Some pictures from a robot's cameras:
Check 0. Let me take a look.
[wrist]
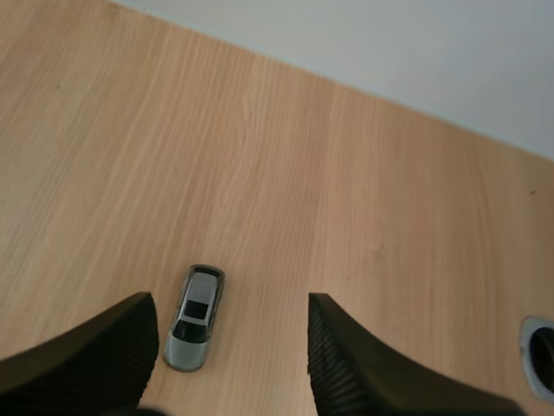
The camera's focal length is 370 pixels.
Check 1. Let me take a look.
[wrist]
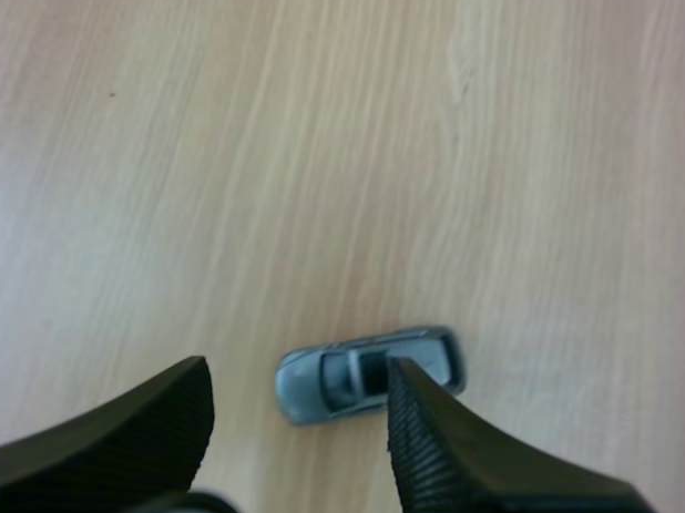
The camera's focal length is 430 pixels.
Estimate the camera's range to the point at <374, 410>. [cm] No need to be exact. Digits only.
16
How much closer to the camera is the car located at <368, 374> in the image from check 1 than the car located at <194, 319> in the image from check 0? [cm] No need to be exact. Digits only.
8
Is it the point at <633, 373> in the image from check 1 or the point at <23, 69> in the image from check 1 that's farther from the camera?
point at <23, 69> in the image from check 1
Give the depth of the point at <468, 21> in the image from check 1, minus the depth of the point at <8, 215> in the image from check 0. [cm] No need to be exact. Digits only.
-5
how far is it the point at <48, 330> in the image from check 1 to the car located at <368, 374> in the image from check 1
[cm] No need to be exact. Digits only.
13
